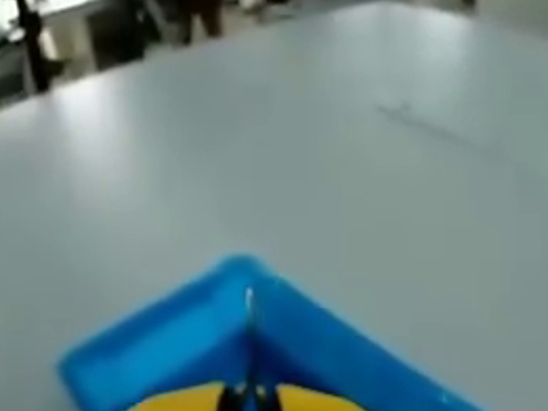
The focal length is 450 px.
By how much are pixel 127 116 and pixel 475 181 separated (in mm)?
435

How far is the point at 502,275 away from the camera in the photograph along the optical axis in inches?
11.58

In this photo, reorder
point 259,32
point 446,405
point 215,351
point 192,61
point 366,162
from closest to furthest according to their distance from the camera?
1. point 446,405
2. point 215,351
3. point 366,162
4. point 192,61
5. point 259,32

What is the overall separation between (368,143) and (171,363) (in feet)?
1.038

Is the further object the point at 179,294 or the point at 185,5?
the point at 185,5

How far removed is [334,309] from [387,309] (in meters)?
0.035

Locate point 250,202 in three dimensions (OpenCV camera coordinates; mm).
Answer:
(-20, -3, 390)

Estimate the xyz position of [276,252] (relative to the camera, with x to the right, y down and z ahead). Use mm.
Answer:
(2, 36, 336)

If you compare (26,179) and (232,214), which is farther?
(26,179)

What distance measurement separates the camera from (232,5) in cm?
408.1

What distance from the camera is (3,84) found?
1.934 metres

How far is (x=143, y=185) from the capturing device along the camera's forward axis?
423mm

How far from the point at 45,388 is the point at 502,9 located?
262.6 cm

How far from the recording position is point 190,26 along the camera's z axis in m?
2.353

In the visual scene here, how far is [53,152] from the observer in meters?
0.497

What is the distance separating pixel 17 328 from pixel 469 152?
44.4 cm

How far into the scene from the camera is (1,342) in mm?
264

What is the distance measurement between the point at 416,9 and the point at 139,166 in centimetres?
89.1

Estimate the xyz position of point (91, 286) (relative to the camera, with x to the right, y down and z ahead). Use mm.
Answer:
(-136, 63, 312)

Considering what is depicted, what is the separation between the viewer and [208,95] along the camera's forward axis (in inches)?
23.74

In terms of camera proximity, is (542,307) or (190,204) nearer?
(542,307)

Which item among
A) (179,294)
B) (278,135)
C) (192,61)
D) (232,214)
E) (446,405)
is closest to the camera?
(446,405)

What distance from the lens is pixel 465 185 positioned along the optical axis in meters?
0.389
